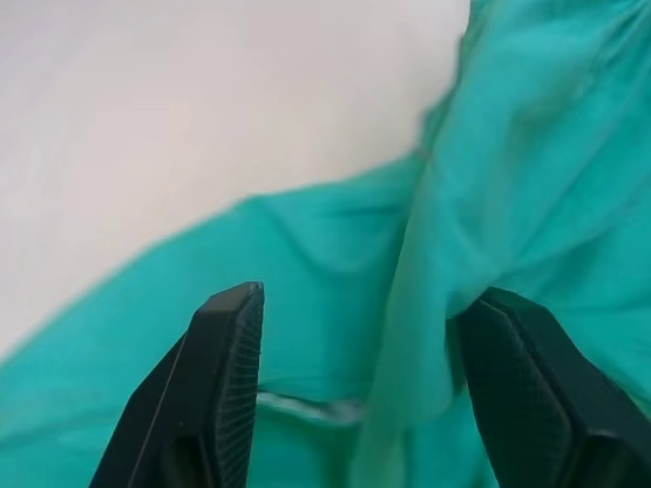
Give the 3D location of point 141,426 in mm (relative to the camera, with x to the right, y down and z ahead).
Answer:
(-25, 25, 61)

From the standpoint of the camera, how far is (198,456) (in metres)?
0.061

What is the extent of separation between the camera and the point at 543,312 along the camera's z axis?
7.4cm

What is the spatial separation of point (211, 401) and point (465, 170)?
5.6 centimetres

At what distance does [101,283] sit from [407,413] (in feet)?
0.507

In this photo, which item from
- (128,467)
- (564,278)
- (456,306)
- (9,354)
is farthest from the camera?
(9,354)

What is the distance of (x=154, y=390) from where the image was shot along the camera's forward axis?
66 mm

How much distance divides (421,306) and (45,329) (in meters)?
0.170

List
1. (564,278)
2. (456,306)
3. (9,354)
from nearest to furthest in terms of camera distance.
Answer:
(456,306), (564,278), (9,354)

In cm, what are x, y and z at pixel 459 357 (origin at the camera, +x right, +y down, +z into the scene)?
(2.4, 2.1, 8.4)

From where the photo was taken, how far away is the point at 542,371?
0.066 m

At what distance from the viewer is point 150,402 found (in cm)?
6.5

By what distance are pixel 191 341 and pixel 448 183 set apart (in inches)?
1.99

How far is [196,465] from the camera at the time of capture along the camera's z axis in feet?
0.204

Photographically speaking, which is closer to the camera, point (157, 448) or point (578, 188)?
point (157, 448)

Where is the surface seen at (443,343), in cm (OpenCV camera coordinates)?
(2.1, 1.8, 8.2)

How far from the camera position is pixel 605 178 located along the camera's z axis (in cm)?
10.5

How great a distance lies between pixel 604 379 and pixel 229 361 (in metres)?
0.054

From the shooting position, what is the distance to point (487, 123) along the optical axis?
0.084 m

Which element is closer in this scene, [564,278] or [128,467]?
[128,467]

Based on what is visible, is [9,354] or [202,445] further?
[9,354]

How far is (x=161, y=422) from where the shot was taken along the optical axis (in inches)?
2.41

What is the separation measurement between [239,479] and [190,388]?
2.2 cm
